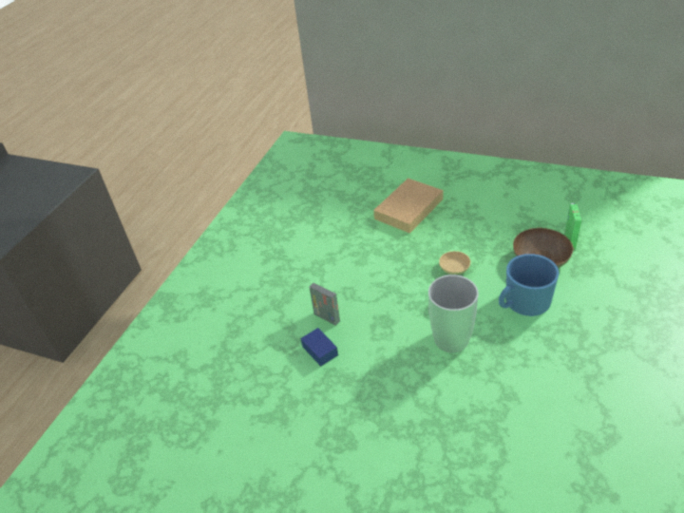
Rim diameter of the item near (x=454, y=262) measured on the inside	6 cm
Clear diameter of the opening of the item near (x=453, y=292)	7 cm
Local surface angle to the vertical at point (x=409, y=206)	90°
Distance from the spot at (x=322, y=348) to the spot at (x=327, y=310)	8 cm
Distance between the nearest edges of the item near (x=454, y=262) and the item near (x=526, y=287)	8 cm
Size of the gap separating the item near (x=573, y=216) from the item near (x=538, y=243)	1 cm
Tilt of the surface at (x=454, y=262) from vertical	88°
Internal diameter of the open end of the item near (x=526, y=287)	8 cm
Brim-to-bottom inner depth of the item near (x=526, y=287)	7 cm
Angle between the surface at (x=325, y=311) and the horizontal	90°
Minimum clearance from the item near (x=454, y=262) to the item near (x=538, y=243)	8 cm
